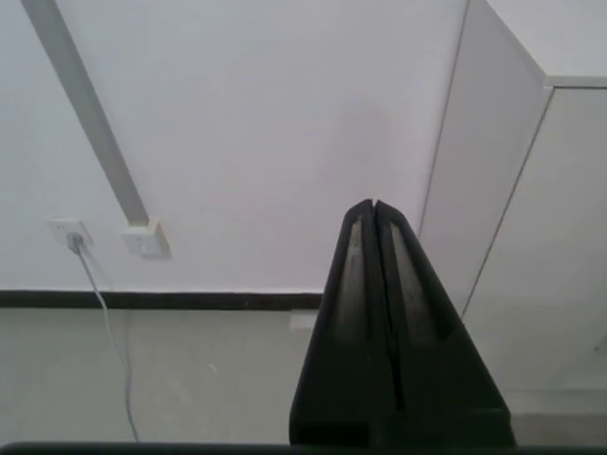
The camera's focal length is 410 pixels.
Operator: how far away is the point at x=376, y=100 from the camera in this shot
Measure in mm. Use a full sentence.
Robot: Looking through the camera, the point at x=376, y=100 is about 726 millimeters away.
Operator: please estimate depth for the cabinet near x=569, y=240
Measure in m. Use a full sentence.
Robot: In this image, the depth of the cabinet near x=569, y=240 is roughly 0.506 meters.
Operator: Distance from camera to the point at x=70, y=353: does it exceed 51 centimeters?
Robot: yes
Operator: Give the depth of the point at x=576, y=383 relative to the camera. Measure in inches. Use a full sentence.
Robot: Seen from the camera, the point at x=576, y=383 lies at a depth of 34.0 inches.
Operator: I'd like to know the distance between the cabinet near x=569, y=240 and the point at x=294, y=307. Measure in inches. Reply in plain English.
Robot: Straight-line distance, the cabinet near x=569, y=240 to the point at x=294, y=307: 31.6 inches.
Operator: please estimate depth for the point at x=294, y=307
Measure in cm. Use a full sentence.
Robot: Relative to the camera, the point at x=294, y=307 sits at a depth of 118.5 centimeters.
